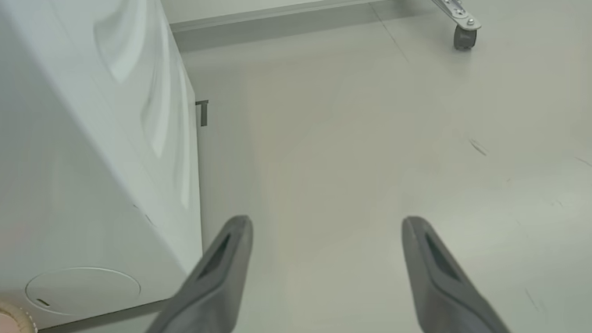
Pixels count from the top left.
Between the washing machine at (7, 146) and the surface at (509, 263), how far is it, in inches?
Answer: 20.2 inches
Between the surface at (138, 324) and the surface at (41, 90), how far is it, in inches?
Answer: 12.4 inches
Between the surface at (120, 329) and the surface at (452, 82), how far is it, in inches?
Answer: 26.4 inches
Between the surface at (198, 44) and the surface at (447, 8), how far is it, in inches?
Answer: 21.9 inches
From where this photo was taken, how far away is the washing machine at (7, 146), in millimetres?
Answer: 250 millimetres
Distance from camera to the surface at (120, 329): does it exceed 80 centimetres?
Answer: no
